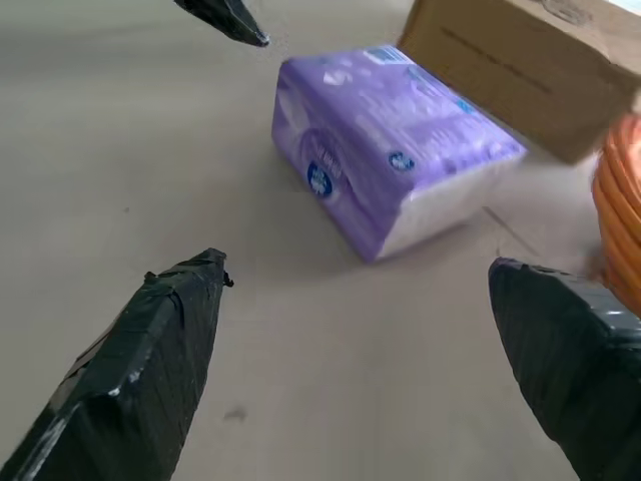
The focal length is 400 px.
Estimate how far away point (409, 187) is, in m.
0.179
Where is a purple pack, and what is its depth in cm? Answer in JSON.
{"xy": [399, 157], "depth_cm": 18.7}
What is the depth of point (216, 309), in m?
0.095
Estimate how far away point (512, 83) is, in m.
0.341
